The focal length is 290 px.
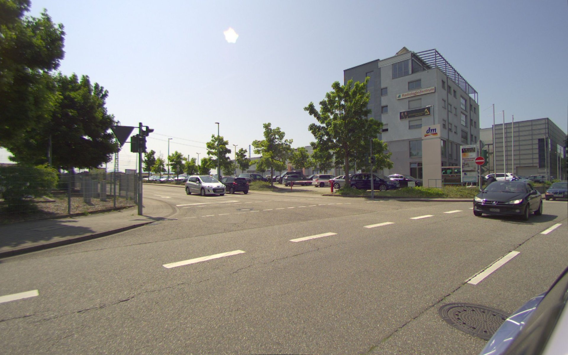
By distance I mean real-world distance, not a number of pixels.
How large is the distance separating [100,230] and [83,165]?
16.9 meters

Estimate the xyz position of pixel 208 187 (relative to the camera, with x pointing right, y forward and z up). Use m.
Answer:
(-5.29, 21.68, -0.96)

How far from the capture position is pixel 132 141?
11291mm

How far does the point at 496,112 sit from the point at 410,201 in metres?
14.3

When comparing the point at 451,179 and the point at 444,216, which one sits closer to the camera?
the point at 444,216

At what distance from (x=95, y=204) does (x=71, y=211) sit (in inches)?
75.2

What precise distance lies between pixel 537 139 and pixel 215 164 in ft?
249

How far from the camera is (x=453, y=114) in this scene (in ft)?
152

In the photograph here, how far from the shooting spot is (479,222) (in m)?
9.62

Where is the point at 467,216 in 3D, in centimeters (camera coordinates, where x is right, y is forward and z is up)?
(695, 1091, -154)

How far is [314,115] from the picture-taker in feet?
81.2

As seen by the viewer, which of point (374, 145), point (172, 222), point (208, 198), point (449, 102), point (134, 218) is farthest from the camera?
point (449, 102)

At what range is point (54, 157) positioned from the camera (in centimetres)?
1890

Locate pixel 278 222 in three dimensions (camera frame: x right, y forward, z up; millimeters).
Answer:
(-61, 9331, -1465)

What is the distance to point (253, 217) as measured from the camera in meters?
10.2

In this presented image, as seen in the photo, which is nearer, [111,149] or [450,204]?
[450,204]

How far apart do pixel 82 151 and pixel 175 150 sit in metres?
28.0

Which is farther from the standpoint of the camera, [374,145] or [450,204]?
[374,145]

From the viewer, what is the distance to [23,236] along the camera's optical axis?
21.1ft

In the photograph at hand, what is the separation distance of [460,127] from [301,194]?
3889 centimetres

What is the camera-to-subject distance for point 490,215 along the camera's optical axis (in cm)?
1119

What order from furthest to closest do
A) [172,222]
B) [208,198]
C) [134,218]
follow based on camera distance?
[208,198] → [134,218] → [172,222]

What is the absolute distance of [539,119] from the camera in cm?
6872
